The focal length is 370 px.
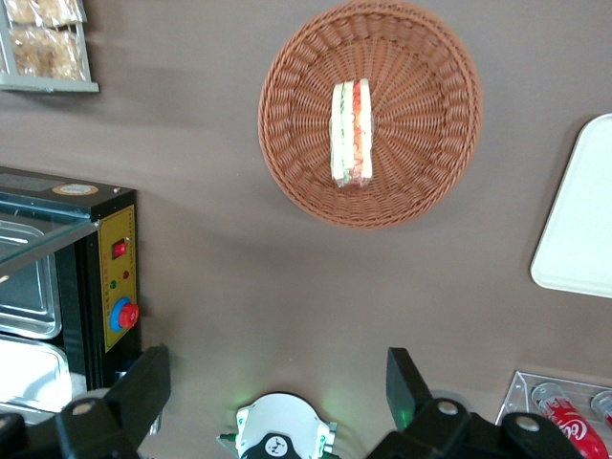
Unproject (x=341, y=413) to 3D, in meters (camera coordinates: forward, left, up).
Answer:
(0.730, -0.066, -0.354)

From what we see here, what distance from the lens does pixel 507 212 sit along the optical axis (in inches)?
22.20

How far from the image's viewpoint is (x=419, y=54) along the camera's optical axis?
49.2cm

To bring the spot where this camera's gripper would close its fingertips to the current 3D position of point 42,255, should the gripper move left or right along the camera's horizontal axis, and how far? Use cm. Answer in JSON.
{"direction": "left", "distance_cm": 29.4}

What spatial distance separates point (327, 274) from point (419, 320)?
179 millimetres

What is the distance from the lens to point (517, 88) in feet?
1.663

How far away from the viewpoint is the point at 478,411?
69.1 centimetres

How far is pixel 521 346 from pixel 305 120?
20.75 inches

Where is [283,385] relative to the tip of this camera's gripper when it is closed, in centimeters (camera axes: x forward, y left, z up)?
(56.0, 3.7, -24.4)

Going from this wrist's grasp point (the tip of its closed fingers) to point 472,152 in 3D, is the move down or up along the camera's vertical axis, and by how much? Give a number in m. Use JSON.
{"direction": "up", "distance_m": 0.161}

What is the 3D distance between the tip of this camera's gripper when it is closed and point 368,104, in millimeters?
394

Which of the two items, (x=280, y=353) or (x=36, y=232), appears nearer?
(x=36, y=232)

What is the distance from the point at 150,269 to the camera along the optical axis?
2.196 ft

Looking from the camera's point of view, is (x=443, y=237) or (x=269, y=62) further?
(x=443, y=237)

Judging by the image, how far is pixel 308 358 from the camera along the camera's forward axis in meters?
0.695

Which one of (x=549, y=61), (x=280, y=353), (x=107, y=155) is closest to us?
(x=549, y=61)

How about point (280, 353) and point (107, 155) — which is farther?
point (280, 353)

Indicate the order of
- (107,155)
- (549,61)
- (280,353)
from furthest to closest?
1. (280,353)
2. (107,155)
3. (549,61)

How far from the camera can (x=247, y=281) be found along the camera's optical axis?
0.655 meters

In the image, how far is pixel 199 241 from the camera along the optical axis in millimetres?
640

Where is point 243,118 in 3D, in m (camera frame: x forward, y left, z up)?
(0.562, 0.099, 0.177)

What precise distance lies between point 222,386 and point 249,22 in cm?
65.0

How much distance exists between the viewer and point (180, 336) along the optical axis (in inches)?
28.03

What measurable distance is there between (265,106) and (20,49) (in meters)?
0.349

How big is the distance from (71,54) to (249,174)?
293 millimetres

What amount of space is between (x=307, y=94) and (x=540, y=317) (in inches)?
20.59

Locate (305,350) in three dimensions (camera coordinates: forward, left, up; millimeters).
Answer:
(689, 6, -216)
